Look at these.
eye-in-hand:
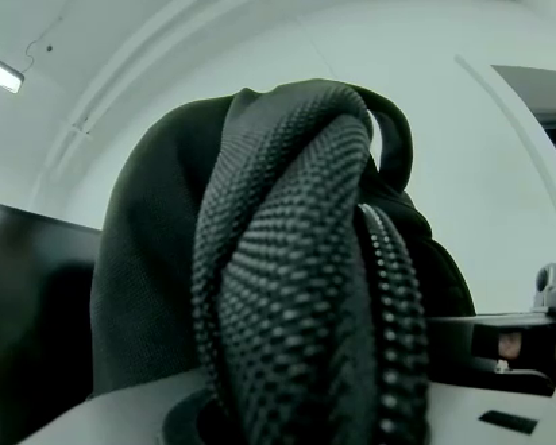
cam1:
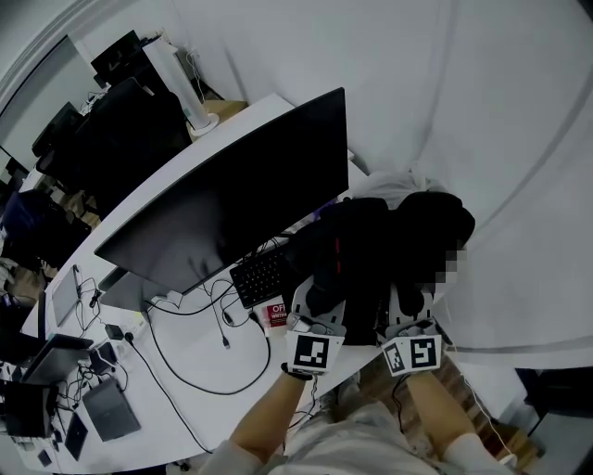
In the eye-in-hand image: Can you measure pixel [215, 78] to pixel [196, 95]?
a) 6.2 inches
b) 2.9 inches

a

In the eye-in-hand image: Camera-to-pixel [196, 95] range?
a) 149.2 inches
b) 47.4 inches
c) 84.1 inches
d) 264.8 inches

b

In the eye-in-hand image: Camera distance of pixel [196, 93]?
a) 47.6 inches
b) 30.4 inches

a

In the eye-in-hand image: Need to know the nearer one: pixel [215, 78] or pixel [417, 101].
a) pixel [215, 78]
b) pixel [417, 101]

b

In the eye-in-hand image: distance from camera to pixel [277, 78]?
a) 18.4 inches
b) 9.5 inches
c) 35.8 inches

c

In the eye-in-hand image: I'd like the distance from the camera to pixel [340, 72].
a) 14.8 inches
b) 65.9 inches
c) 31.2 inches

c

